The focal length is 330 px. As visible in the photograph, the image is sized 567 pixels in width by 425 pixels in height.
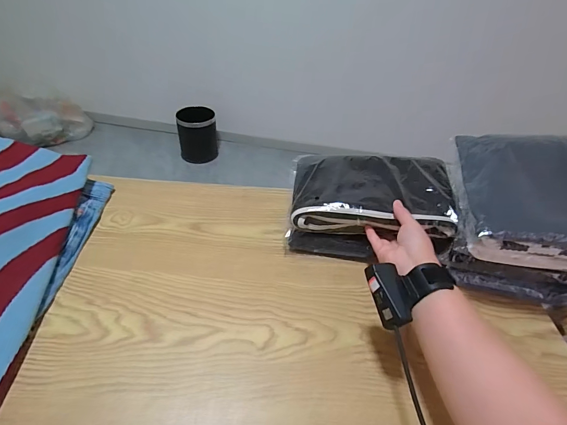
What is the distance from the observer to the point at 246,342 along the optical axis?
43.6 cm

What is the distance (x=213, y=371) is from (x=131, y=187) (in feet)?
1.415

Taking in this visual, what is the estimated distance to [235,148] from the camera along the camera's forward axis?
2.173 m

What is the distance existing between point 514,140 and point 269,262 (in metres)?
0.432

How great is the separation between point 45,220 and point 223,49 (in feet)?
6.109

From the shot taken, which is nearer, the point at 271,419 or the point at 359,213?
the point at 271,419

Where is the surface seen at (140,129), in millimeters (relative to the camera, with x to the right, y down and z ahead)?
(-946, -548, 2196)

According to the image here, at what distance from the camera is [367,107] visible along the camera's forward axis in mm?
2071

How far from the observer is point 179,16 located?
6.502 ft

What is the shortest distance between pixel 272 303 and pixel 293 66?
6.224ft

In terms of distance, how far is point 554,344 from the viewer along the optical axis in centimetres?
46.0

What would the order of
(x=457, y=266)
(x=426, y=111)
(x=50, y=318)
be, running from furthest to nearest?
(x=426, y=111)
(x=457, y=266)
(x=50, y=318)

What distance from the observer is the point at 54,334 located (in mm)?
425

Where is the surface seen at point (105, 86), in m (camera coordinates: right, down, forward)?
(-1.150, -0.814, 2.138)

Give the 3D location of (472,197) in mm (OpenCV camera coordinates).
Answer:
(271, -22, 475)

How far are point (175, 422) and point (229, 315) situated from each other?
0.140 m

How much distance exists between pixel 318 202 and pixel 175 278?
24.9 cm

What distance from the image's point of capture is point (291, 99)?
6.950ft

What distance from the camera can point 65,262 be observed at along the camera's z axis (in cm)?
49.4

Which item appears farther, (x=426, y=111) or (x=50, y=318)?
(x=426, y=111)

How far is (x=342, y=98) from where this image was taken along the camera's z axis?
82.11 inches

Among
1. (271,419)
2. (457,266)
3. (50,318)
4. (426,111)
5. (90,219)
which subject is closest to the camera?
(271,419)

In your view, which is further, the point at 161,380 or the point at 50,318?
the point at 50,318
